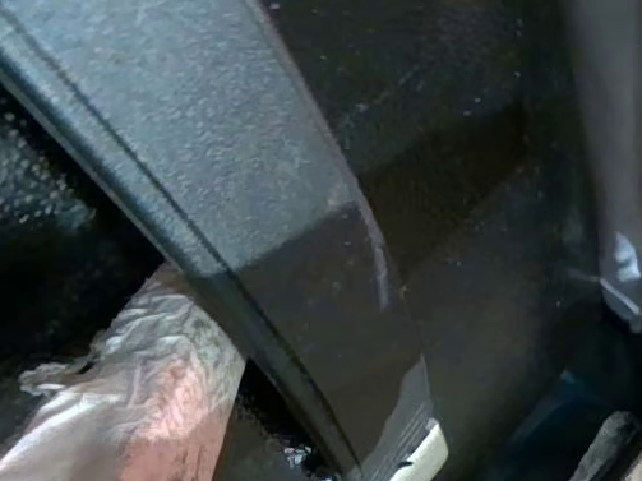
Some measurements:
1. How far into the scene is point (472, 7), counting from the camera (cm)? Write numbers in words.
seventeen centimetres
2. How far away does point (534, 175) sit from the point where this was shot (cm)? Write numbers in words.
twenty centimetres
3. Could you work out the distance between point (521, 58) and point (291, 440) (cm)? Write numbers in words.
ten centimetres
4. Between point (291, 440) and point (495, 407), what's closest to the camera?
point (291, 440)
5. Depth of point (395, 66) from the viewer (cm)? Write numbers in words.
sixteen centimetres
